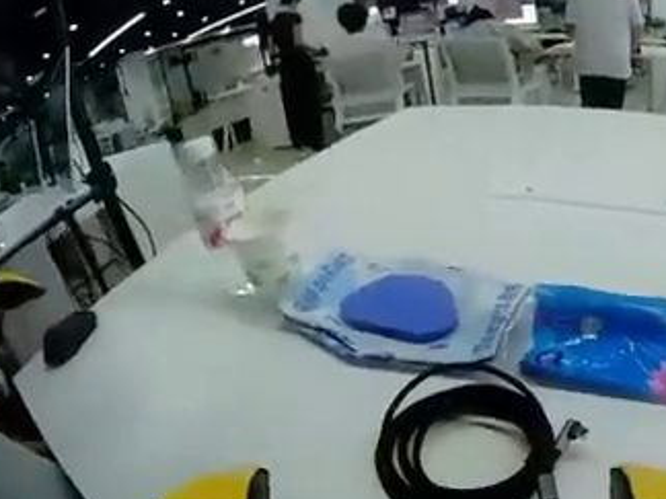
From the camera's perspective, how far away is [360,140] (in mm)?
982

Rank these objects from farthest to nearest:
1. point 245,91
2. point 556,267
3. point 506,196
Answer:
point 245,91
point 506,196
point 556,267

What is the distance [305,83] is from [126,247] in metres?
3.097

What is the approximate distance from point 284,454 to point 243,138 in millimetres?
5339

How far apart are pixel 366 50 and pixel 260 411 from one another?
312.4 cm

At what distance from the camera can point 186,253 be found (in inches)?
25.84

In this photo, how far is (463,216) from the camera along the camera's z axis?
1.725ft

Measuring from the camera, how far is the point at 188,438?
31.5 centimetres

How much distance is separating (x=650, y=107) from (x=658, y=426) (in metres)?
3.147

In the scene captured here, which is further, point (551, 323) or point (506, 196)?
point (506, 196)

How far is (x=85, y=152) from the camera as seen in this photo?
31.86 inches

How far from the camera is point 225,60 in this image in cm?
557.0

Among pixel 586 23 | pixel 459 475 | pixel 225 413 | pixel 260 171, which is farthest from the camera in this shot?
pixel 260 171

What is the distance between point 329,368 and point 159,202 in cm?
199.7

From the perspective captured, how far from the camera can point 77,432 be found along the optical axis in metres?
0.352

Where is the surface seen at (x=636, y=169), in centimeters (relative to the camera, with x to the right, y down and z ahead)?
(45.2, -13.6, 53.9)

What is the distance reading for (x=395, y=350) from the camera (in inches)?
13.21

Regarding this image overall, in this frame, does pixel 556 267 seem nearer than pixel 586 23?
Yes

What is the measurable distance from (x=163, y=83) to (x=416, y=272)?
20.360 feet

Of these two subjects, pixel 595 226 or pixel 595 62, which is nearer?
pixel 595 226

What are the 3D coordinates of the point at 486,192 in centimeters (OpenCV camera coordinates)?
(21.0, -8.3, 57.7)

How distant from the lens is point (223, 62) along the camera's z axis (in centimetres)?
557.2

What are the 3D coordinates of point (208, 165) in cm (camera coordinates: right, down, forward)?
(-13.4, -8.9, 44.2)
